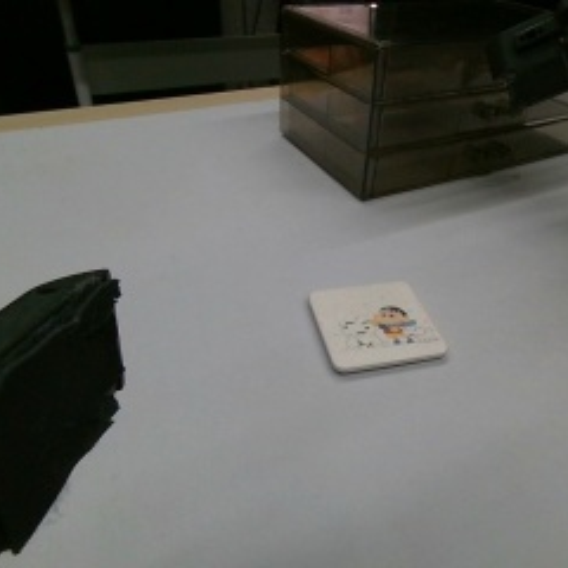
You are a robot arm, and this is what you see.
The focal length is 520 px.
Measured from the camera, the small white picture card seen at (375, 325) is 25.7 centimetres away.
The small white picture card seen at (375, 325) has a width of 5.5 centimetres.
